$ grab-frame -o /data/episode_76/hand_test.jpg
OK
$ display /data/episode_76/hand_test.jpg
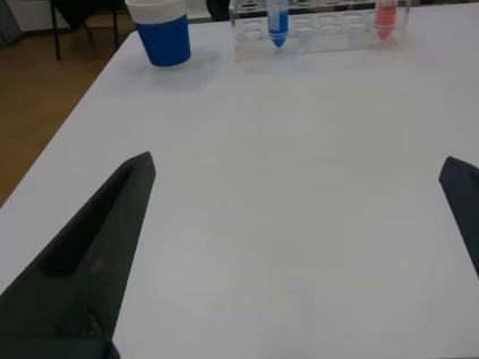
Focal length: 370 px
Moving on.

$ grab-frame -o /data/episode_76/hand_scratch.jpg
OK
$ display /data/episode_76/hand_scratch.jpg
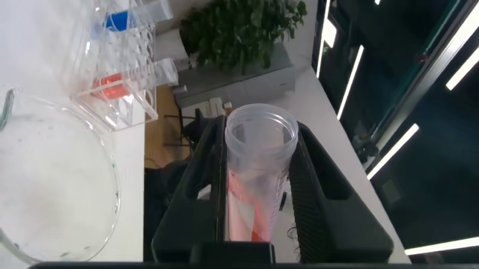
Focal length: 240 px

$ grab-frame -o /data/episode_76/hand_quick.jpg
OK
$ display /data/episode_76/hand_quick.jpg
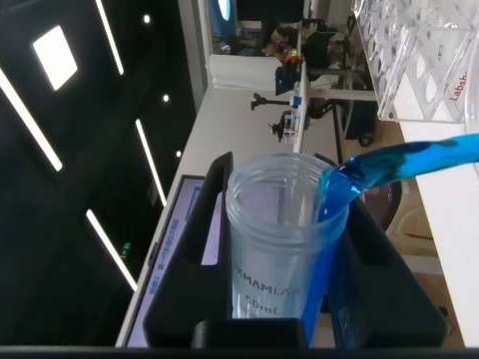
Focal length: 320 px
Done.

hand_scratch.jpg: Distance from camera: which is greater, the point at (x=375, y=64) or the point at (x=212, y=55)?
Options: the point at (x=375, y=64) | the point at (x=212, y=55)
the point at (x=375, y=64)
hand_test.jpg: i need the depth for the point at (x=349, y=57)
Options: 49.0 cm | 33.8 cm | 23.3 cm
49.0 cm
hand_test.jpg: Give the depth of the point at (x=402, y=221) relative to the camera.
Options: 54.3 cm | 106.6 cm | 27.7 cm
27.7 cm
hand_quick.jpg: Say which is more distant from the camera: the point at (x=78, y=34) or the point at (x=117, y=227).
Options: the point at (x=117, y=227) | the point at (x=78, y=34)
the point at (x=117, y=227)
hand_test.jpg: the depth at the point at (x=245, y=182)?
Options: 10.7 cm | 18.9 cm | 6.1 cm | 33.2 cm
33.2 cm
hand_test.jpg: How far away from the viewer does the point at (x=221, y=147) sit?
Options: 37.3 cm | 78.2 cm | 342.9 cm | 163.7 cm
37.3 cm
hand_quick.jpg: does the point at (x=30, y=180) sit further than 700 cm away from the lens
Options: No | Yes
No
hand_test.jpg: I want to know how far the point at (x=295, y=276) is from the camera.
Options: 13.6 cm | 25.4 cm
25.4 cm
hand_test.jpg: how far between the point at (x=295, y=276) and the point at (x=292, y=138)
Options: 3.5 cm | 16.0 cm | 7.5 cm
16.0 cm
